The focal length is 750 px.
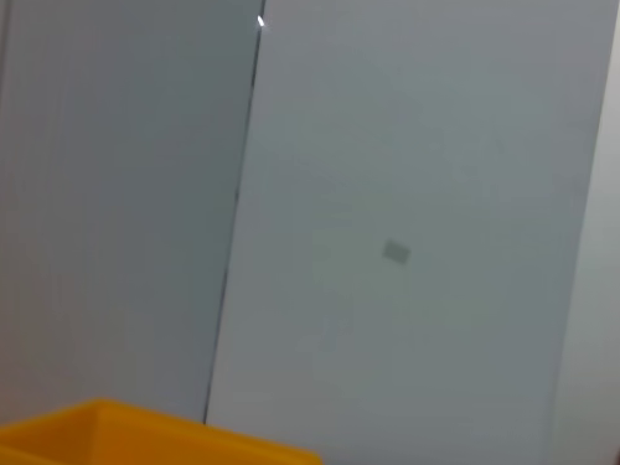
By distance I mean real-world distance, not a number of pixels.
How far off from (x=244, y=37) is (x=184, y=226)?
24.2cm

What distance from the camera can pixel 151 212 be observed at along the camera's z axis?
0.746m

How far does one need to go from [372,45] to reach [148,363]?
1.484 ft

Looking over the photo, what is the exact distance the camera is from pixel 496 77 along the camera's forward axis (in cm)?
88.8

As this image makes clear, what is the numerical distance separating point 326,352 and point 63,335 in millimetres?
367

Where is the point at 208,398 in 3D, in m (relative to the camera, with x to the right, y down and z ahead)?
(-0.127, 0.209, 0.944)

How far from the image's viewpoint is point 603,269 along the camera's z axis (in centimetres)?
260.4

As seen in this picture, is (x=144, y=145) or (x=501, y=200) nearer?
(x=144, y=145)

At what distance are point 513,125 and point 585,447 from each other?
2.080 metres

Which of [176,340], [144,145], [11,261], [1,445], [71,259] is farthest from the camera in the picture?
[176,340]

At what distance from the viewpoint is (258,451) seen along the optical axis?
0.539m

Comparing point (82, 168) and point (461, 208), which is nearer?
point (82, 168)

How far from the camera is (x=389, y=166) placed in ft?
2.976

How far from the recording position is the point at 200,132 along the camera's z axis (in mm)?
820

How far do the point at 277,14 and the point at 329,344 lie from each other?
0.406 m

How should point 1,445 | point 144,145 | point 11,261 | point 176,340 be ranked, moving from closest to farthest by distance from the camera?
point 1,445 → point 11,261 → point 144,145 → point 176,340

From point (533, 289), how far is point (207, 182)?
39.5 cm

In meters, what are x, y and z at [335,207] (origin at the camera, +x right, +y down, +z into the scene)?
(0.031, -0.030, 0.918)

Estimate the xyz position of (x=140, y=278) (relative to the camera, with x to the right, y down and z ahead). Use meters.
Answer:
(-0.167, 0.045, 0.743)

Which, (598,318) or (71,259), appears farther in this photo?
(598,318)

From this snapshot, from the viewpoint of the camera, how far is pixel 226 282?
93.9cm

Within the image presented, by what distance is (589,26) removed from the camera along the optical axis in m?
0.873

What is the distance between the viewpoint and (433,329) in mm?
897
